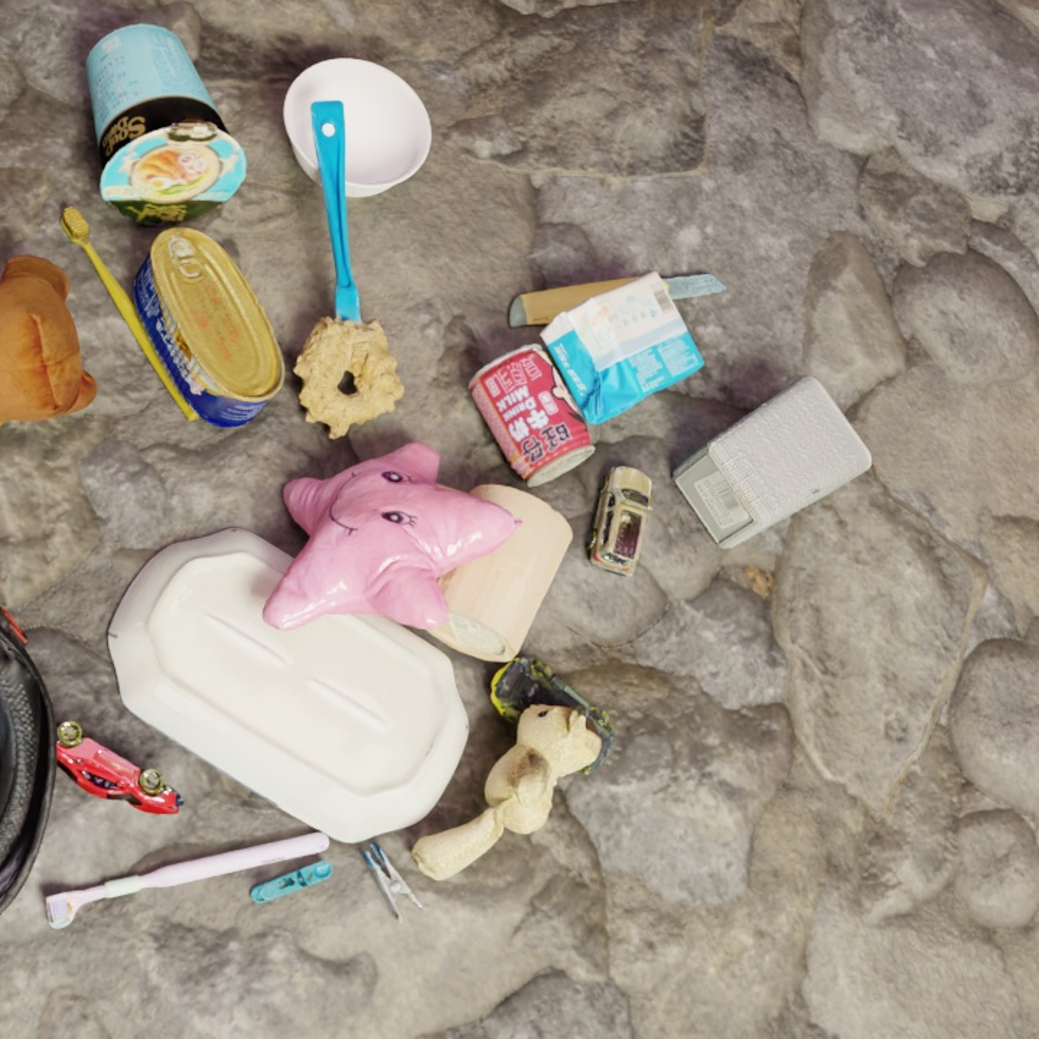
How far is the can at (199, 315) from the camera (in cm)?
97.7
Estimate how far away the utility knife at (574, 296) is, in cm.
111.4
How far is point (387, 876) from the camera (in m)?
0.89
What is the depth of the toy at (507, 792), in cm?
91.1
